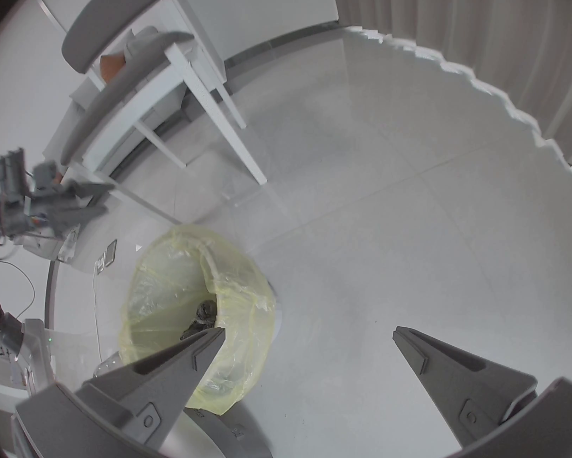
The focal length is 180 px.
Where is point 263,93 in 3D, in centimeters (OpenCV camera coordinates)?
(-13.6, -73.5, 87.5)

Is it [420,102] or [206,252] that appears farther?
[420,102]

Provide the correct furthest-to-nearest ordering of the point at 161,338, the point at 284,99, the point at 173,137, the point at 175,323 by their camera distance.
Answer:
the point at 173,137
the point at 284,99
the point at 175,323
the point at 161,338

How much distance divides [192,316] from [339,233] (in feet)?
1.195

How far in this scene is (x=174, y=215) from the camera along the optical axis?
27.34 inches

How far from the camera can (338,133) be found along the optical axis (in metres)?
0.562

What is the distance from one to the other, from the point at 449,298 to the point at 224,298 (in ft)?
1.395

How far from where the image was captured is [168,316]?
288mm

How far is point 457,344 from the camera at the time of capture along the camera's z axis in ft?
0.767

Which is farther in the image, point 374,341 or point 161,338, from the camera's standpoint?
point 374,341

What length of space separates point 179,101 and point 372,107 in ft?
3.523

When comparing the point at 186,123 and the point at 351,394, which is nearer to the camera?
the point at 351,394

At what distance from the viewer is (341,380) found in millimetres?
294

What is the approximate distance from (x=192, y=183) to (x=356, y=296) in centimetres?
73.8

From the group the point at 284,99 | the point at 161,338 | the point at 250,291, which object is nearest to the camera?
the point at 250,291

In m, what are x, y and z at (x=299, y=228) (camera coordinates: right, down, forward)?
(0.033, -0.002, 0.469)

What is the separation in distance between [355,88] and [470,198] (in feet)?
2.120

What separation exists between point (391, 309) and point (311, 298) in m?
0.177

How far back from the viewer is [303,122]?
0.646m

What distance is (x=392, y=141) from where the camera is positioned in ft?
1.570

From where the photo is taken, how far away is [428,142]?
435 mm

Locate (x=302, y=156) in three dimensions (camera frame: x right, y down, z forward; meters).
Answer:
(0.049, -0.233, 0.570)

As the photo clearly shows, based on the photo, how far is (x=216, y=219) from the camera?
58.9cm
